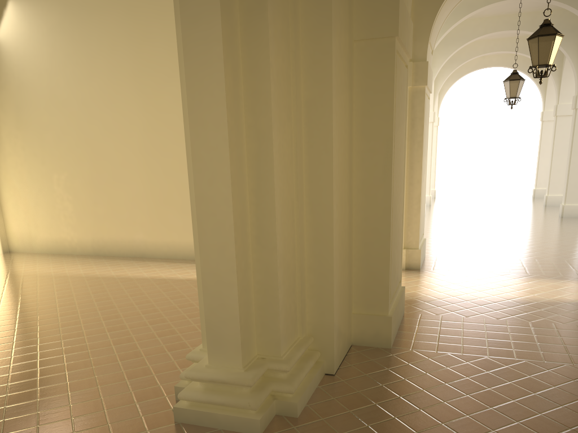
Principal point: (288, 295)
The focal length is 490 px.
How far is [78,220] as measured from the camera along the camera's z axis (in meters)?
12.9

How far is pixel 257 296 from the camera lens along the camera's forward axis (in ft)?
15.4

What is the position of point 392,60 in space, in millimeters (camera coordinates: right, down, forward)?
(1127, -2556, 5377)

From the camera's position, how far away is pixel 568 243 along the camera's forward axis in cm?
1261

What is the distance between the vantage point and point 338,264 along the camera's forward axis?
5.38 meters

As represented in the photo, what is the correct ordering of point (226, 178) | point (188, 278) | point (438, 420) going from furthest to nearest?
point (188, 278) → point (438, 420) → point (226, 178)

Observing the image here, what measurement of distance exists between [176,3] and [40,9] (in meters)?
9.79

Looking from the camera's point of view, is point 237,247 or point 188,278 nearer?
point 237,247

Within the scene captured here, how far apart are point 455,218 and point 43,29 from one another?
1377cm

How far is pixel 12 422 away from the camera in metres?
4.74

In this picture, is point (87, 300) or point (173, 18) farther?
point (173, 18)

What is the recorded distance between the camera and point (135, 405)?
4993 millimetres

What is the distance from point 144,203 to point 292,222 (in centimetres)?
818

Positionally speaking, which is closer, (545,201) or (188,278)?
(188,278)

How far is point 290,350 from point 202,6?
3.10 meters

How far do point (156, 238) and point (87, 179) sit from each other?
7.69ft

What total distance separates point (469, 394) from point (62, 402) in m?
4.15

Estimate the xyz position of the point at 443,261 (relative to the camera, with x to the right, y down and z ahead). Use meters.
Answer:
(3.42, -0.74, 10.96)

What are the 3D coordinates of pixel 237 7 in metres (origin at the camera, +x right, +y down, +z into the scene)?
(-0.42, -2.35, 4.03)

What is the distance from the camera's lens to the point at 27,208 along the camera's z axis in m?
13.3

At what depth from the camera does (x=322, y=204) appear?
5.04 meters

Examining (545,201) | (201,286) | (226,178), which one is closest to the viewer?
(226,178)

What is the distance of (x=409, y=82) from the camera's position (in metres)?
9.34
